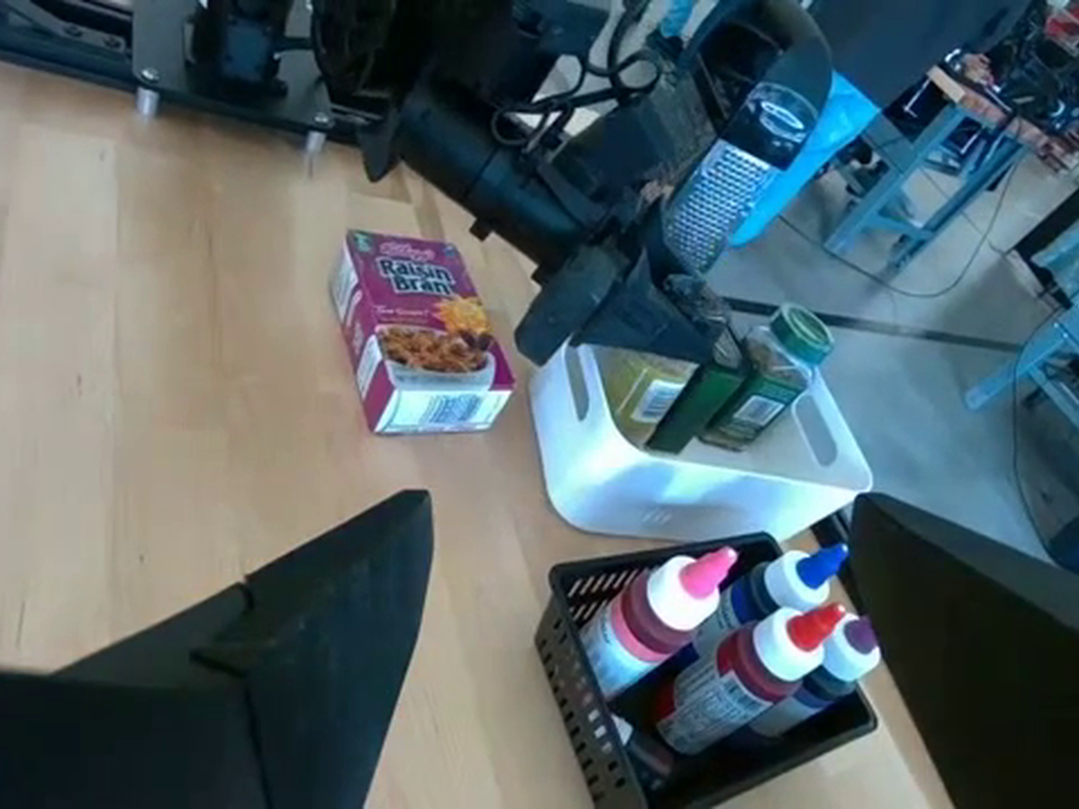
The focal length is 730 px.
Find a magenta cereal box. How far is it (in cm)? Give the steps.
Position in the image: (432, 369)
Endpoints: (349, 349), (483, 311)
Size in the image = sqrt((483 - 349)^2 + (349 - 311)^2) = 139 px
Physical size: about 8.1 cm
Depth = focal length * physical size / size in the image = 730 * 8.1 / 139 = 42.5 cm
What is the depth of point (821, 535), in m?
0.525
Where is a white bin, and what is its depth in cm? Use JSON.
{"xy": [711, 493], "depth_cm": 40.4}
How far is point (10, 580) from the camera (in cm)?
26.9
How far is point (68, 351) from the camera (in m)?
0.338
